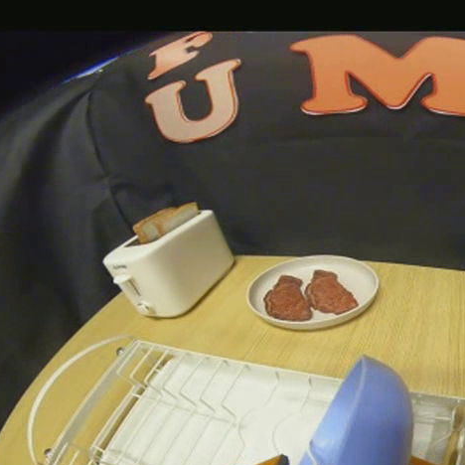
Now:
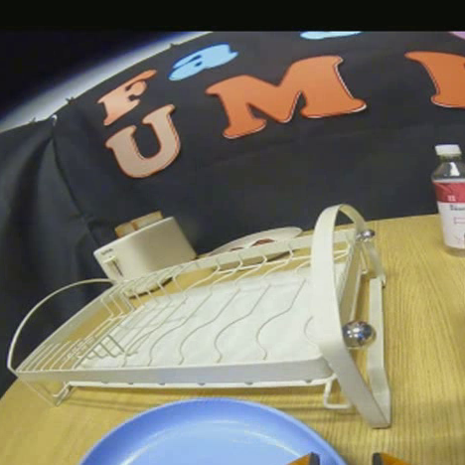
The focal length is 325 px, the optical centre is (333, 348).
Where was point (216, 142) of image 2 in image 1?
[288, 115]
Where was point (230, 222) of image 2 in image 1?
[286, 221]
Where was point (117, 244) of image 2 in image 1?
[134, 259]
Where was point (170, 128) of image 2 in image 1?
[229, 88]
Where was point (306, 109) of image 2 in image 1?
[430, 100]
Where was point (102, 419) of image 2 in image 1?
out of view
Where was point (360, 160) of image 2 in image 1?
out of view
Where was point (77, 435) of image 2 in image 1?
out of view
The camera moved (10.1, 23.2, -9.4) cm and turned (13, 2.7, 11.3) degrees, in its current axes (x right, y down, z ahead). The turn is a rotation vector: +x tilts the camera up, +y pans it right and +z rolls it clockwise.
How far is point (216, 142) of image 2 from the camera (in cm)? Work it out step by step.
In image 1: (288, 115)
Lens distortion: too large to triangulate
Depth ≈ 58.2 cm
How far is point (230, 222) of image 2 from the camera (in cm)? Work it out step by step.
In image 1: (286, 221)
Lens distortion: too large to triangulate
Depth ≈ 73.7 cm
